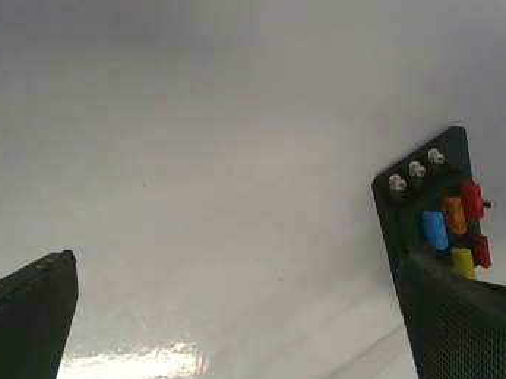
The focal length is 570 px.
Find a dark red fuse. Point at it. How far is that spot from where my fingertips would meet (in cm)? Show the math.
Where the fingertips would meet: pixel (212, 259), depth ≈ 15.0 cm
Dark red fuse: pixel (473, 201), depth ≈ 28.6 cm
Ahead = object depth - fingertip depth = 28.6 - 15.0 = 13.6 cm
Right of the fingertips ≈ 12.5 cm
Down from the fingertips ≈ -1.2 cm
Total distance = sqrt(ahead^2 + right^2 + down^2) = sqrt(13.6^2 + 12.5^2 + (-1.2)^2) = 18.5 cm
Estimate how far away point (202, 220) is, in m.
0.229
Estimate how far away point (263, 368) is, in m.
0.259
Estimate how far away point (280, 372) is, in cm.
26.6
